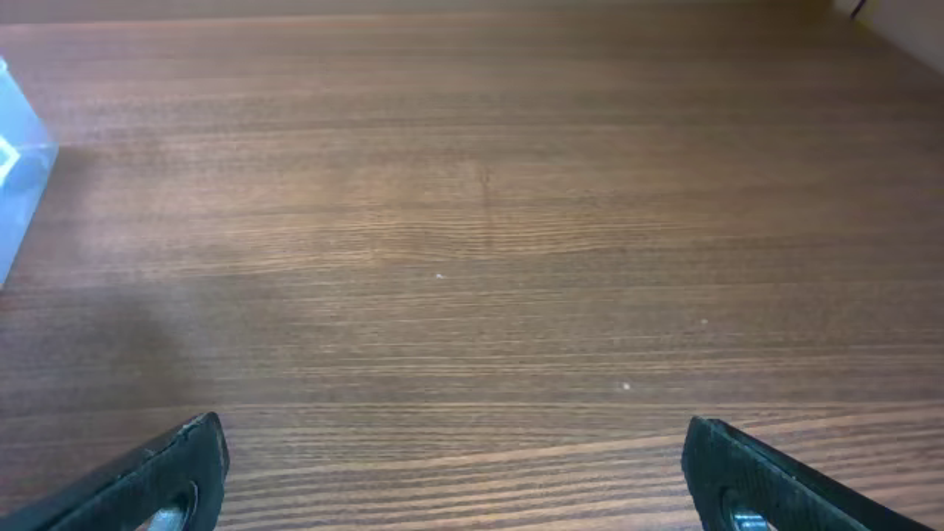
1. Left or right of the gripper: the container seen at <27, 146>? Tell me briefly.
Left.
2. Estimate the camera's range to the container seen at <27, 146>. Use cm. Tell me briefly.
Looks like 33.8cm.
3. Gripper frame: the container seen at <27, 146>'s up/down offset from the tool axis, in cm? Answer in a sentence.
Offset is 0.7cm up.
